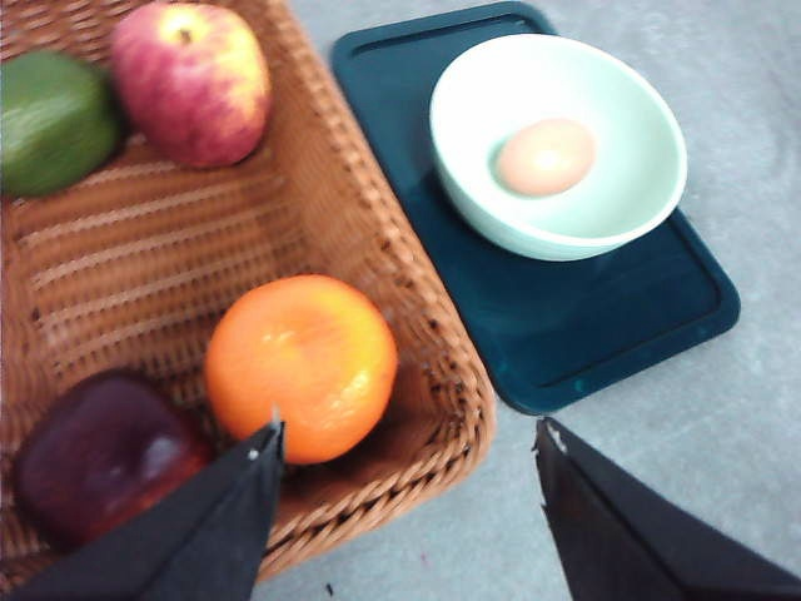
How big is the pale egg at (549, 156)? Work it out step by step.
Physical size ≈ 6.3 cm
Opposite edges: (497, 174), (594, 142)
Size in pixels = sqrt((594 - 497)^2 + (174 - 142)^2) = 102 px
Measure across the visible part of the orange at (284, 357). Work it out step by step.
Physical size ≈ 7.4 cm
Opposite edges: (218, 326), (386, 404)
Size in pixels = sqrt((386 - 218)^2 + (404 - 326)^2) = 185 px
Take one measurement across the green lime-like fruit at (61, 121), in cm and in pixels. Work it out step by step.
Physical size ≈ 6.1 cm
Opposite edges: (59, 53), (63, 186)
Size in pixels = sqrt((63 - 59)^2 + (186 - 53)^2) = 133 px
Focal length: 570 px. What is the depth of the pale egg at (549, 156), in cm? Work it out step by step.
Depth = focal length * physical size / size in pixels = 570 * 6.3 / 102 = 35.2 cm
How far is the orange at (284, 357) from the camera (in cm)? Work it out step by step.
Depth = focal length * physical size / size in pixels = 570 * 7.4 / 185 = 22.8 cm
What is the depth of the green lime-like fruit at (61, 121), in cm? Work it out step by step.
Depth = focal length * physical size / size in pixels = 570 * 6.1 / 133 = 26.1 cm
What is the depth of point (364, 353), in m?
0.222
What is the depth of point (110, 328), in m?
0.269
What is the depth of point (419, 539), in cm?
26.2
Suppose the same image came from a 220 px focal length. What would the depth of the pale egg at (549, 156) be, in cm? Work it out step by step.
Depth = focal length * physical size / size in pixels = 220 * 6.3 / 102 = 13.6 cm
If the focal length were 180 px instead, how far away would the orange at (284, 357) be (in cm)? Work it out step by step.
Depth = focal length * physical size / size in pixels = 180 * 7.4 / 185 = 7.2 cm
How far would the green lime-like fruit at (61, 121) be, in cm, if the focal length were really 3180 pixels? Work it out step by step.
Depth = focal length * physical size / size in pixels = 3180 * 6.1 / 133 = 145.8 cm
